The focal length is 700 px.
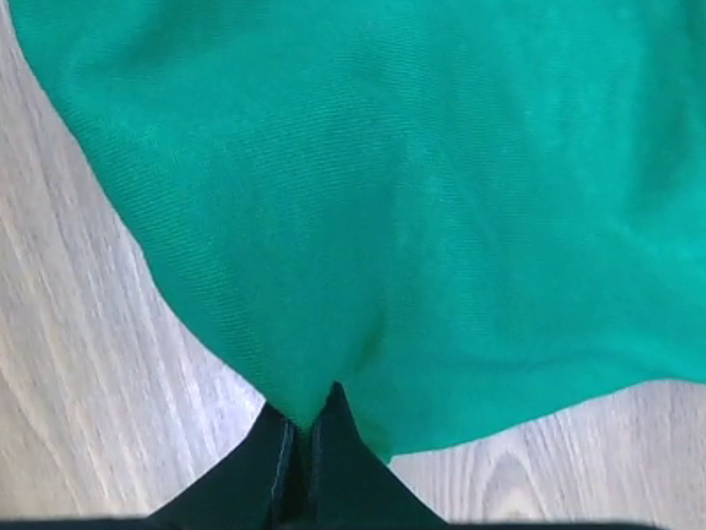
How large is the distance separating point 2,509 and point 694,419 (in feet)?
0.770

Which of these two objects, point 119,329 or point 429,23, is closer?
point 429,23

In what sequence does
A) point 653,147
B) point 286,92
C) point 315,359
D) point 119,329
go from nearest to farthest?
point 315,359, point 286,92, point 653,147, point 119,329

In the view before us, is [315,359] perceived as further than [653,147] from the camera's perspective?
No

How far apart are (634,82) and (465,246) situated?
64 millimetres

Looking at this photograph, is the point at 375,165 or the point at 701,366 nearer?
the point at 375,165

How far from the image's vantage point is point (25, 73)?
0.203 metres

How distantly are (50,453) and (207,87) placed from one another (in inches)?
5.47

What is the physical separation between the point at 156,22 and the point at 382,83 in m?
0.058

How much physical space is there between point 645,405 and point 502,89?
111 mm

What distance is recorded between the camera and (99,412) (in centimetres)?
22.4

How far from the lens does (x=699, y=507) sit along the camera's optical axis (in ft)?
0.747

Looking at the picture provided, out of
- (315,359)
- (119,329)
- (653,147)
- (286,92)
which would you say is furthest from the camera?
(119,329)

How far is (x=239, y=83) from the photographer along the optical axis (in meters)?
0.170

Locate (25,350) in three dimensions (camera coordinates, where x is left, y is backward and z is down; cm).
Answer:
(10.6, -22.0, 2.8)

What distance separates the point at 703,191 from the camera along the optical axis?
195 mm

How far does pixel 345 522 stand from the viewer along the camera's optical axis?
0.075 m

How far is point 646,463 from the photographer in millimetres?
225

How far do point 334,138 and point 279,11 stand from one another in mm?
34

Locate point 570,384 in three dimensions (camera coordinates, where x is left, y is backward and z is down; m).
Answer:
(-0.067, -0.213, 0.037)

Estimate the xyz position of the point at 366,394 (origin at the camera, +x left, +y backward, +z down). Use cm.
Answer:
(-0.4, -20.3, 3.8)

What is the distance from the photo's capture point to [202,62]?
170 mm

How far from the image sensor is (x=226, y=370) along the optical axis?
0.725 feet
